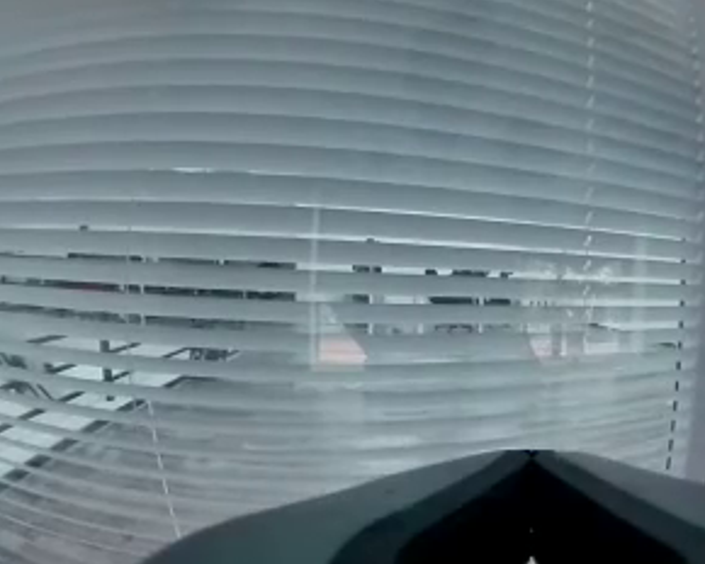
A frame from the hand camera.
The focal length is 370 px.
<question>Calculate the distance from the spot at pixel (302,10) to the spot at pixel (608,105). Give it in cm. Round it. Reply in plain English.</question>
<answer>The distance from the spot at pixel (302,10) to the spot at pixel (608,105) is 29 cm.</answer>
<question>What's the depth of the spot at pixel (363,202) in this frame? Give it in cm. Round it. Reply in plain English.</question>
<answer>The range from the camera to the spot at pixel (363,202) is 29 cm.</answer>
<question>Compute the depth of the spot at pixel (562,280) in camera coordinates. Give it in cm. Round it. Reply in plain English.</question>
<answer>As far as I can tell, the spot at pixel (562,280) is 27 cm from the camera.</answer>
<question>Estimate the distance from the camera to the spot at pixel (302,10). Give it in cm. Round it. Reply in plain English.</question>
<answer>The distance between the lens and the spot at pixel (302,10) is 29 cm.</answer>
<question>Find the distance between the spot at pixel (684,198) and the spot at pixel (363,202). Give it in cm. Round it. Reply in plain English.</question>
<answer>The estimated distance from the spot at pixel (363,202) to the spot at pixel (684,198) is 31 cm.</answer>
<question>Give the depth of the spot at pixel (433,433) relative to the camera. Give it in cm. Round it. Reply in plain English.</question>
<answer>The distance between the lens and the spot at pixel (433,433) is 29 cm.</answer>
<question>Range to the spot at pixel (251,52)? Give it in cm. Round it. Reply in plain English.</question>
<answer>From the lens, the spot at pixel (251,52) is about 29 cm away.</answer>
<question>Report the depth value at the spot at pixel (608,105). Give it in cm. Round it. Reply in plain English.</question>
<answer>The spot at pixel (608,105) appears at a camera distance of 26 cm.</answer>
